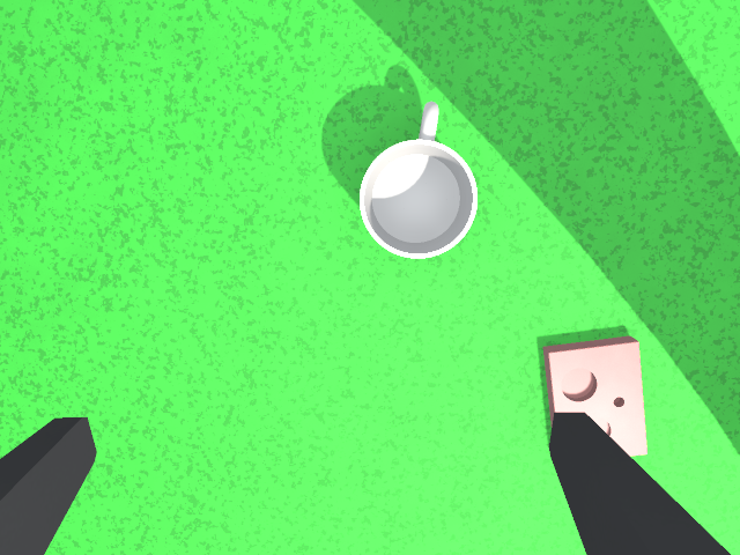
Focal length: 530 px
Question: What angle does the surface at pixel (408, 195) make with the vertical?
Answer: 90°

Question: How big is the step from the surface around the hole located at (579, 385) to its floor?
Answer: 0.7 centimeters

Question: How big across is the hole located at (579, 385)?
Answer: 2.7 centimeters

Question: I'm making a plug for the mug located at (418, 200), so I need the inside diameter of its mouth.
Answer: 7.0 centimeters

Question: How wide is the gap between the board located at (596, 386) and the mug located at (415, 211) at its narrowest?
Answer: 11.7 centimeters

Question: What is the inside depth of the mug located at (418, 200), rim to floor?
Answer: 5.7 centimeters

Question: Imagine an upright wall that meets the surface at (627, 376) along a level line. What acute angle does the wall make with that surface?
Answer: 90°

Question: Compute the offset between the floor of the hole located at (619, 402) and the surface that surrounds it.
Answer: 0.8 centimeters

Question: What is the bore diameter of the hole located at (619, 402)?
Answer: 0.8 centimeters

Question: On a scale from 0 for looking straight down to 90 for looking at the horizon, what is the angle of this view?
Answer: 10°

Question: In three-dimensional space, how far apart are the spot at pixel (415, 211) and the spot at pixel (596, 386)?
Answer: 19.3 centimeters

